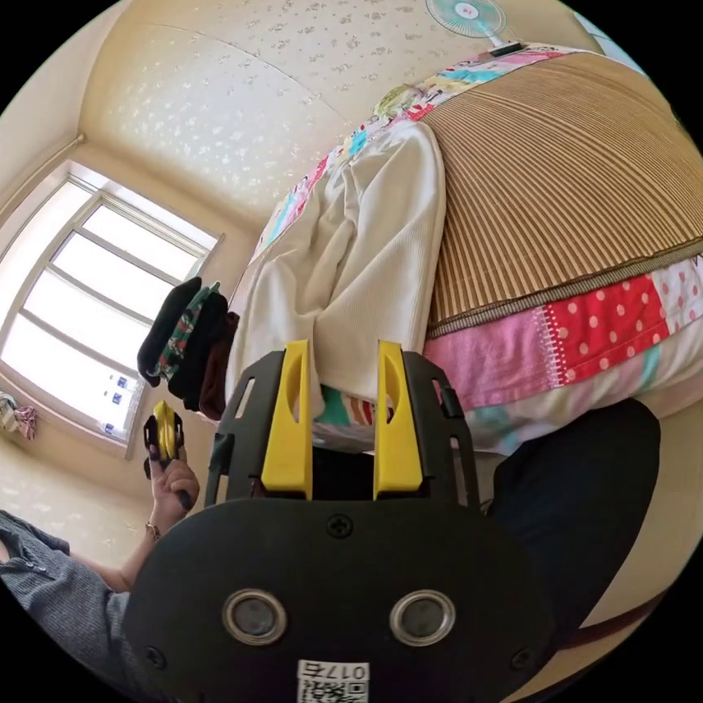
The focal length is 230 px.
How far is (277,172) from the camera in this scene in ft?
4.610

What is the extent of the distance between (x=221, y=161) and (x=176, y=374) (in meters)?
1.845

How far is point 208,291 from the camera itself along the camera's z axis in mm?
607

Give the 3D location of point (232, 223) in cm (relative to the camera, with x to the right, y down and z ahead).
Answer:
(-113.2, -124.1, 181.0)

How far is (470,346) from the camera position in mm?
192

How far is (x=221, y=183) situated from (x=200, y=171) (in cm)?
23.5

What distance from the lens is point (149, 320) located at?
1.388 metres

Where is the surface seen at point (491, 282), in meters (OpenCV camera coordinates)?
(0.134, -0.065, 0.189)

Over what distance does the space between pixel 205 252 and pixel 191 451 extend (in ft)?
5.803

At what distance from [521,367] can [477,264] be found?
11.2 cm

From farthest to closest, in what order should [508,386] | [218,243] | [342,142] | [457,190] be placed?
[218,243] > [342,142] > [457,190] > [508,386]

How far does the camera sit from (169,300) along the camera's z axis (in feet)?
1.762

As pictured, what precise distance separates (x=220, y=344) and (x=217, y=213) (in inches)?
74.96

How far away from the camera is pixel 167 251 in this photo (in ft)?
5.156

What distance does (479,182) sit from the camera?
0.772 feet

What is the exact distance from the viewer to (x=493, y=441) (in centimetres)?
21.8

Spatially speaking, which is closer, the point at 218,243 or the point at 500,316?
the point at 500,316

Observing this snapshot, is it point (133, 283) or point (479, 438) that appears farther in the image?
point (133, 283)

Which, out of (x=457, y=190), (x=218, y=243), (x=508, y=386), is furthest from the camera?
(x=218, y=243)

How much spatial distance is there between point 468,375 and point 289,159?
1924 millimetres

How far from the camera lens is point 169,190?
4.458 ft

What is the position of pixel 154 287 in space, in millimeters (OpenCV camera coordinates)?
(-1691, -552, 1461)

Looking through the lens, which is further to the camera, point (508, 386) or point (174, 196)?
point (174, 196)
